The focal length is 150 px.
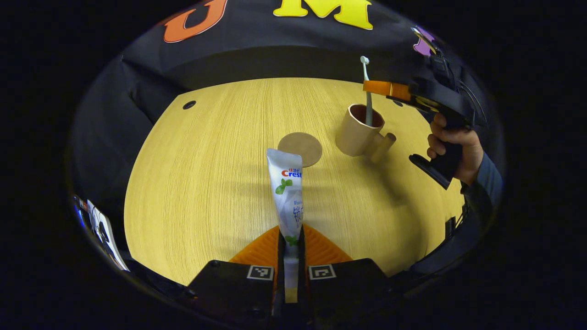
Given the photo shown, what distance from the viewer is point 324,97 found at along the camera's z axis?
401 mm

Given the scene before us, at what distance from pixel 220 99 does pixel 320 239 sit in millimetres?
502

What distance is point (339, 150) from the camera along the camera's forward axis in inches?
11.72

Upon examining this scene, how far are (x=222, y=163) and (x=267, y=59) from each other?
48.0cm

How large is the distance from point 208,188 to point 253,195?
9.3 cm

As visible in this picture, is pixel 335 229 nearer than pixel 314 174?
Yes

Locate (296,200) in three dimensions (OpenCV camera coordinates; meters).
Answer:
(0.004, 0.029, 0.112)

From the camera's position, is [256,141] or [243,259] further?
[256,141]

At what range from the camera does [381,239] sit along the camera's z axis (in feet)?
0.669

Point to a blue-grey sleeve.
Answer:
[487, 176]

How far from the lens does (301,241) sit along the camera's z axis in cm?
10.4

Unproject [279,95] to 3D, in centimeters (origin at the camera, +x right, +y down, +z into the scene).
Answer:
(-3.9, -25.6, 40.5)

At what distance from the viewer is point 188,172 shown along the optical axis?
25.5cm

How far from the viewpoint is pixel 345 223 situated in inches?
8.70

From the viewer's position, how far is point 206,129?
316 millimetres

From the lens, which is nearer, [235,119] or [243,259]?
[243,259]

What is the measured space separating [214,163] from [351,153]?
0.282 meters

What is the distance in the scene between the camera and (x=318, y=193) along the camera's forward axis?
0.248 metres
